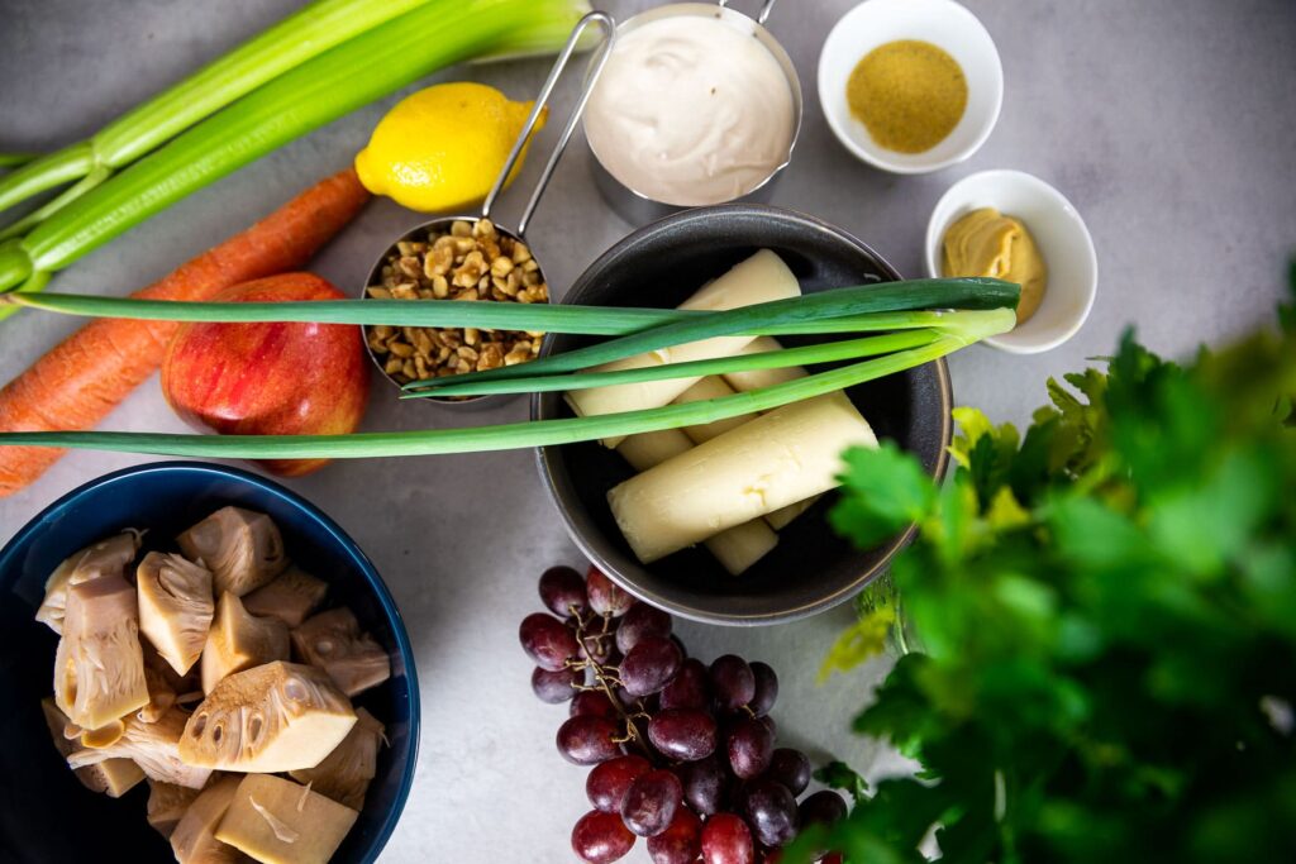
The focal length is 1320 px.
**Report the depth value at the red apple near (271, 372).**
52.0 cm

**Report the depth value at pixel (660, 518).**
49.9 cm

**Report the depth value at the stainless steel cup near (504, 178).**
53.8 cm

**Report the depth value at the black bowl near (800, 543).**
52.7 cm

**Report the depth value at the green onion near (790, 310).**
44.9 cm

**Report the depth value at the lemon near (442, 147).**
53.8 cm

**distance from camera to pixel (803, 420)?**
49.8 cm

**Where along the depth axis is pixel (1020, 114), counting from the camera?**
61.5 cm

